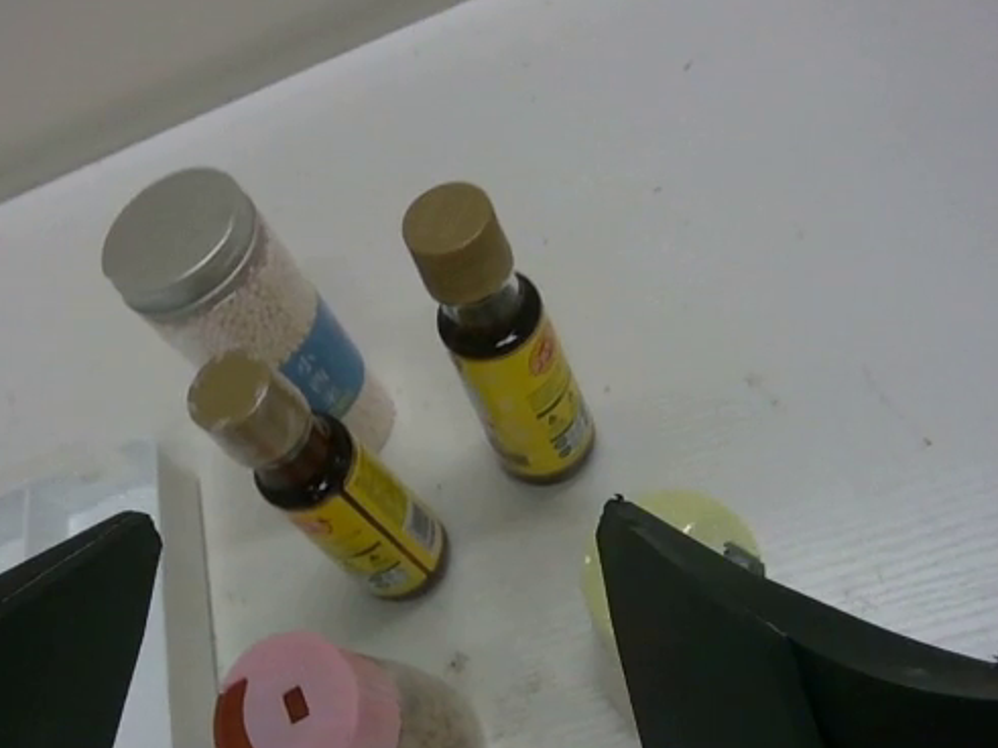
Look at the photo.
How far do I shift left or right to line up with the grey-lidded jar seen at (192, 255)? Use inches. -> 2.6 inches left
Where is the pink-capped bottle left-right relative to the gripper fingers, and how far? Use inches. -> 0.6 inches left
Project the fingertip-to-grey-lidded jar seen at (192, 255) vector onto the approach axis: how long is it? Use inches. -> 5.4 inches
